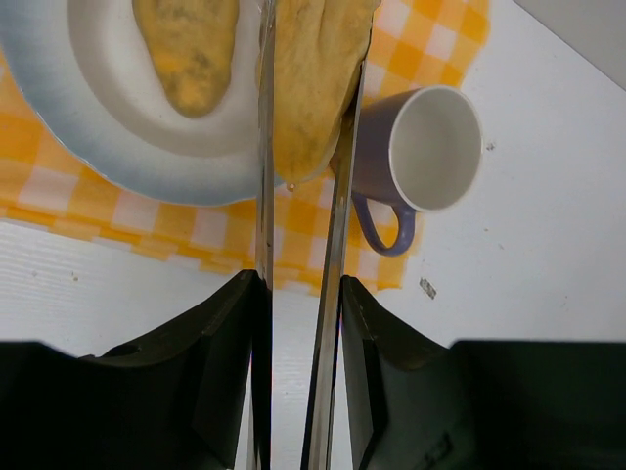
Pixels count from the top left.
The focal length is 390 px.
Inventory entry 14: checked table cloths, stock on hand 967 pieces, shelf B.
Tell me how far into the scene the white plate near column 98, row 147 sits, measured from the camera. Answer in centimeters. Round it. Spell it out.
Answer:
twenty-two centimetres
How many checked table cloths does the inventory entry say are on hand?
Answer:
The entry lists 967 pieces on hand.
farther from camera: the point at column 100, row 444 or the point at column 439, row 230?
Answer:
the point at column 439, row 230
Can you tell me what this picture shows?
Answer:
A gripper holds a yellowish, lumpy object above a table, with a similar object on a plate and a mug lying nearby on a checked cloth.
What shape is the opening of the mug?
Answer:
The mug's opening is round.
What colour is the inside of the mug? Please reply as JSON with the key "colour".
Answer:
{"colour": "white"}
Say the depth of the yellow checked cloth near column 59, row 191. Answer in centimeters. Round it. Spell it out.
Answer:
twenty-three centimetres
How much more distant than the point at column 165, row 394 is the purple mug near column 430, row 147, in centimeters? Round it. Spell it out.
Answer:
twenty-two centimetres
